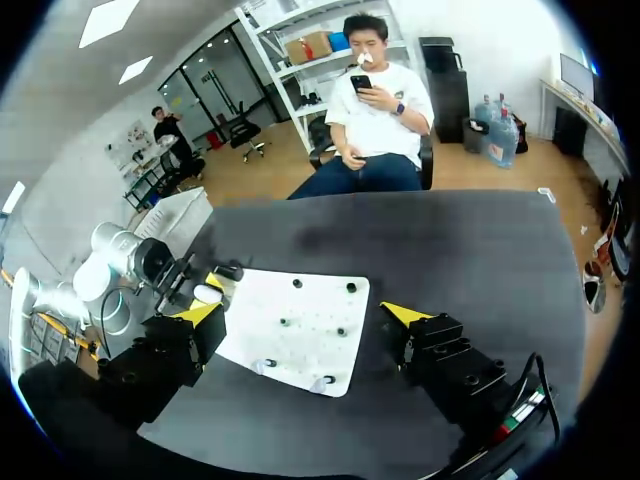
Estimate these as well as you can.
the surface at (212, 203) distance to camera (meters):
2.405
the surface at (375, 130) distance to camera (meters):
0.817
the surface at (368, 113) distance to camera (meters):
0.816
the surface at (227, 134) distance to camera (meters):
4.075
the surface at (129, 193) distance to camera (meters):
2.671
